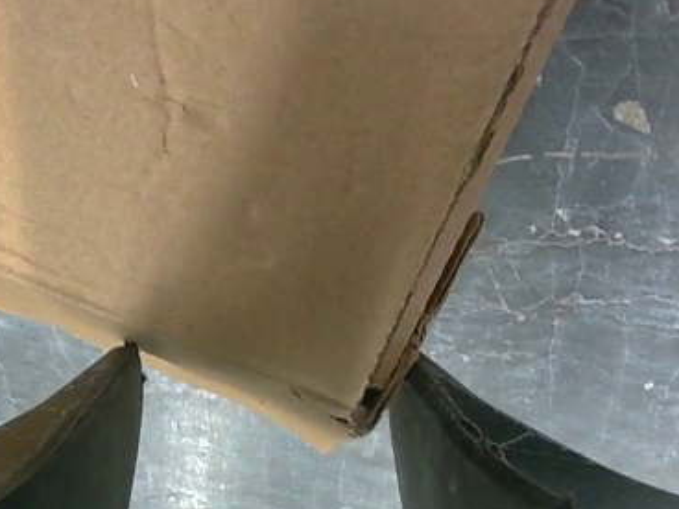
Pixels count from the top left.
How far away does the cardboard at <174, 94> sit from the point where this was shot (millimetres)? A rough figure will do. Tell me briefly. It's about 126 millimeters away.
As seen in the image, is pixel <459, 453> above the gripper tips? No.
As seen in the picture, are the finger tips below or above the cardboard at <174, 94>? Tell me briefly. In the picture, the finger tips are below the cardboard at <174, 94>.
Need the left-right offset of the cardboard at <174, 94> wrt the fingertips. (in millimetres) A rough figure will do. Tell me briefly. Maybe 15 millimeters left.
